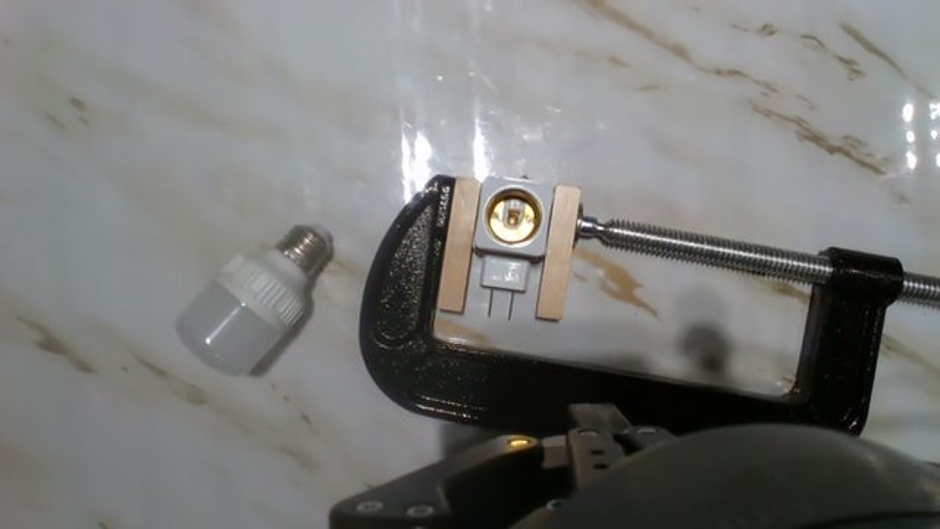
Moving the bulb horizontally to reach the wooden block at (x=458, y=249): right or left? right
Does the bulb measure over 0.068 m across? no
